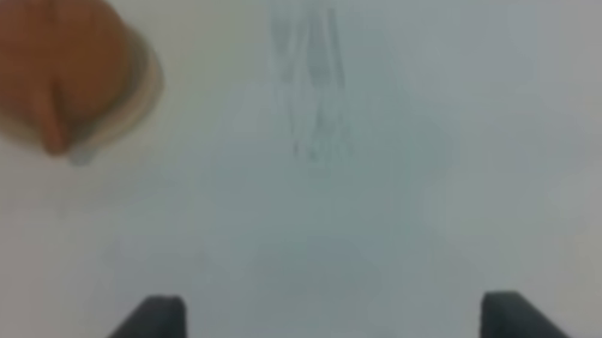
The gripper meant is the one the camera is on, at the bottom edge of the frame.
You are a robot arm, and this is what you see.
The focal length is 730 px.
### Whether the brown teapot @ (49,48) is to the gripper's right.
no

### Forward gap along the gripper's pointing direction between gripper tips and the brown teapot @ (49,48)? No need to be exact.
about 29 cm

